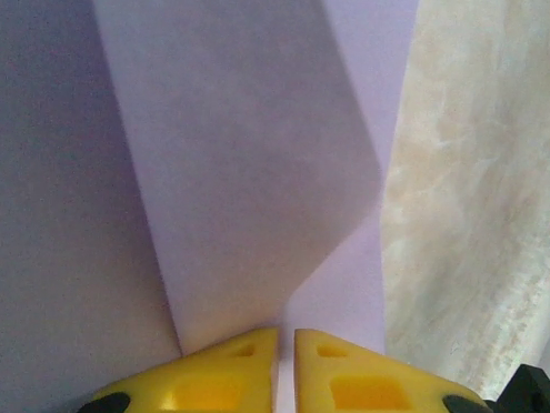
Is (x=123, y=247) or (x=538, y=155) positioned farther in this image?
(x=538, y=155)

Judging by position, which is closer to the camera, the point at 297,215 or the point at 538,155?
the point at 297,215

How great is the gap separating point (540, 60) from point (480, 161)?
50 millimetres

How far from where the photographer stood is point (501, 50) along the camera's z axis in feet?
0.430

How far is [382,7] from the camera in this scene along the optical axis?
0.269 feet

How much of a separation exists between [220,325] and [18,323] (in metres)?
0.035

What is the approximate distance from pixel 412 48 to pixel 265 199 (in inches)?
1.97

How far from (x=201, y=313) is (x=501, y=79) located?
0.123 m

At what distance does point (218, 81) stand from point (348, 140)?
1.41 inches

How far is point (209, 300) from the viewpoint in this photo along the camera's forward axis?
0.076 m

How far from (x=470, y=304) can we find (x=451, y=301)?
3.2 cm

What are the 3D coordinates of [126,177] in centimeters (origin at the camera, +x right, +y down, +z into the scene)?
(-1.9, -0.4, 5.7)

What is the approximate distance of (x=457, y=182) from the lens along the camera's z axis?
142 millimetres

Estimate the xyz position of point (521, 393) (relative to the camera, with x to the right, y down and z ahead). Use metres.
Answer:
(0.095, 0.072, 0.167)

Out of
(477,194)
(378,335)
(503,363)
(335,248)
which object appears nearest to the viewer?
(335,248)

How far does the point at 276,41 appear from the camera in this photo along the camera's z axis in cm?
6.7

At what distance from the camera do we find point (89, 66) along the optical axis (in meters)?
0.049

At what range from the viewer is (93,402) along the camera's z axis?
6.3cm

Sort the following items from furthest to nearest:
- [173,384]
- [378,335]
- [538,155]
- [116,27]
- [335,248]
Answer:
1. [538,155]
2. [378,335]
3. [335,248]
4. [173,384]
5. [116,27]

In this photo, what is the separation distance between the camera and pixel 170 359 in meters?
0.075

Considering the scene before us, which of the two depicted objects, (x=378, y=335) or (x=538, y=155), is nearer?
(x=378, y=335)

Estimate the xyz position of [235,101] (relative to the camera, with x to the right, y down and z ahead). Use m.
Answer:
(-0.006, -0.016, 0.065)

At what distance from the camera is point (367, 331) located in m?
0.129
